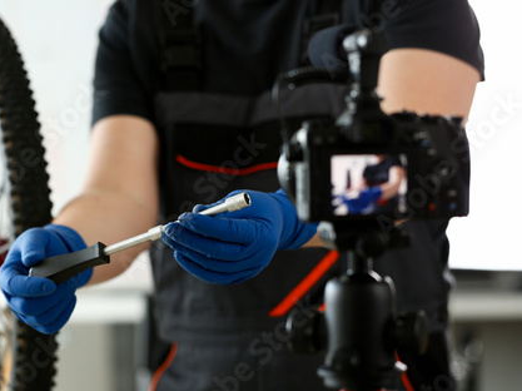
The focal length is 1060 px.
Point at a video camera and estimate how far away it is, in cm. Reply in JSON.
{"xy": [374, 147], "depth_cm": 85.7}
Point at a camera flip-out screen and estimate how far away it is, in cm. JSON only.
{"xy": [368, 184], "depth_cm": 85.2}
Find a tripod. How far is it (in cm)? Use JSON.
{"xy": [362, 330], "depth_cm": 91.6}
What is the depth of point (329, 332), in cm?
94.2
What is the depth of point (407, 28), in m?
1.279
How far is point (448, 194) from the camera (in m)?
0.904
